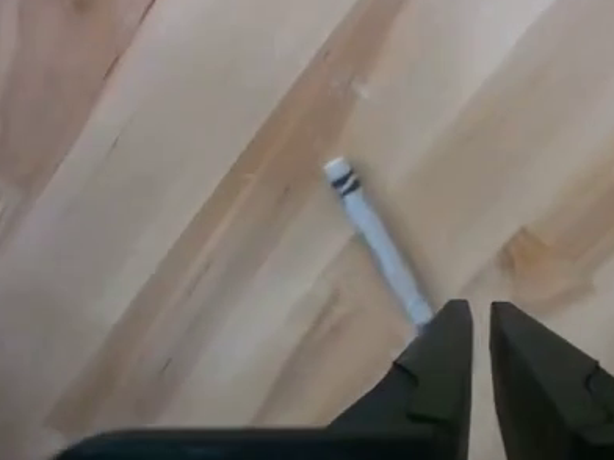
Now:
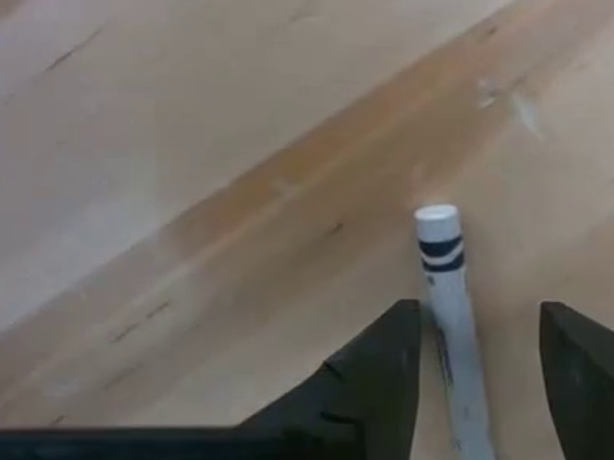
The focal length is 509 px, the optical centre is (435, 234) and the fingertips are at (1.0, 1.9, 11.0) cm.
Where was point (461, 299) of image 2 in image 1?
[365, 207]
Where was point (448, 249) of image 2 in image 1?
[346, 180]
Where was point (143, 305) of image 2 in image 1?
[198, 268]
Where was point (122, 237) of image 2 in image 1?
[174, 231]
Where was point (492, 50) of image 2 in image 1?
[332, 64]
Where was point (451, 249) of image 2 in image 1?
[348, 179]
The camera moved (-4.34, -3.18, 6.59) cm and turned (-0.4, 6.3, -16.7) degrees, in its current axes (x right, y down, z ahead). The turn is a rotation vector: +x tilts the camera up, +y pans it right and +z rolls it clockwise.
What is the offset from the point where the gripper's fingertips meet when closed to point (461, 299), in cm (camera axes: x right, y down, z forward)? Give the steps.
In image 1: (365, 207)
Lens distortion: small
With the camera's turn undone = (365, 207) rotated by (0.4, -6.3, 16.7) degrees = (319, 175)
Shift in x = 319 - 461 = -142 px
Pixels from centre = 319 - 435 = -116 px
Depth = (focal length * move right - pixels from centre * move ahead) / shift = (509 * (-4.34) - (-116) * 6.59) / (-142) = (-2209.06 - (-764.44)) / (-142) = -1444.62 / (-142) = 10.2 cm
Right of the camera = (x - centre x) * depth / focal length = (461 - 435) * 10.2 / 509 = 0.5 cm
Down from the camera = (y - centre y) * depth / focal length = (299 - 234) * 10.2 / 509 = 1.3 cm
From the fingertips = (right, down, depth) - fingertips = (0.5, 1.3, 10.2) - (1.0, 1.9, 11.0) = (-0.5, -0.6, -0.8) cm
Would the fingertips close on that exact spot? yes
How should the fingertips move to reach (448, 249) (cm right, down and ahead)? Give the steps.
In image 1: (346, 180)
Lens distortion: small
With the camera's turn undone = (346, 180) rotated by (0.4, -6.3, 16.7) degrees = (308, 143)
Shift in x = 308 - 448 = -140 px
Pixels from centre = 308 - 435 = -127 px
Depth = (focal length * move right - pixels from centre * move ahead) / shift = (509 * (-4.34) - (-127) * 6.59) / (-140) = (-2209.06 - (-836.93)) / (-140) = -1372.13 / (-140) = 9.8 cm
Right of the camera = (x - centre x) * depth / focal length = (448 - 435) * 9.8 / 509 = 0.3 cm
Down from the camera = (y - centre y) * depth / focal length = (249 - 234) * 9.8 / 509 = 0.3 cm
From the fingertips = (right, down, depth) - fingertips = (0.3, 0.3, 9.8) - (1.0, 1.9, 11.0) = (-0.7, -1.6, -1.2) cm
Would the fingertips close on that exact spot? no
